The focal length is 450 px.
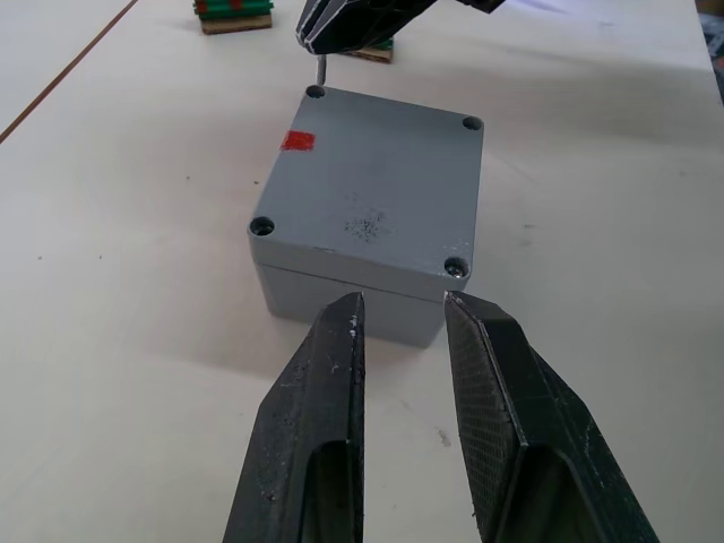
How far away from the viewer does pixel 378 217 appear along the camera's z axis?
0.145 metres

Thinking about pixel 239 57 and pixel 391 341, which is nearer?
pixel 391 341

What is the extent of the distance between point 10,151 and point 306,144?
174 mm

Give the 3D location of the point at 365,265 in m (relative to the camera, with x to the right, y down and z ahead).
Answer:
(0.001, -0.002, 0.140)

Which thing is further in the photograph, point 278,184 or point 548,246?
point 548,246

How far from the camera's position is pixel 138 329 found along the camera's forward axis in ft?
0.590

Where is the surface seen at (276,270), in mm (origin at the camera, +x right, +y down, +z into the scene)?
(-29, 0, 153)

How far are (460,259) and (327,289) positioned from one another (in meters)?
0.048

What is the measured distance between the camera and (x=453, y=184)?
15.5 cm

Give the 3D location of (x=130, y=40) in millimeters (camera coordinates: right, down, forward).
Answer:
(-146, -146, 277)

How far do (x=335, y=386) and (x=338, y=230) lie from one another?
0.083 metres

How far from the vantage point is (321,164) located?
0.512ft

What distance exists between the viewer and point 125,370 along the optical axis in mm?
172

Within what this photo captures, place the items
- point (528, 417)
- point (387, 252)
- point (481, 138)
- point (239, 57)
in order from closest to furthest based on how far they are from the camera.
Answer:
point (528, 417) → point (387, 252) → point (481, 138) → point (239, 57)

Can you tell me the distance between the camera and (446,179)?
0.515 feet

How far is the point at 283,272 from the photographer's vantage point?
0.502ft

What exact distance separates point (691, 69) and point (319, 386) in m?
0.379

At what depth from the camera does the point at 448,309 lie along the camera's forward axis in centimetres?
9.4

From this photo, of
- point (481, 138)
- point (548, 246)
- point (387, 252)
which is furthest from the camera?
point (548, 246)

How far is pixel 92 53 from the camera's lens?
26.8 centimetres

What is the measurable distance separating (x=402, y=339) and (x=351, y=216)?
2.43 inches

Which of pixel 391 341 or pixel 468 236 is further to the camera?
pixel 391 341

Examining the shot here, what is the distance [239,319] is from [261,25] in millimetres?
205
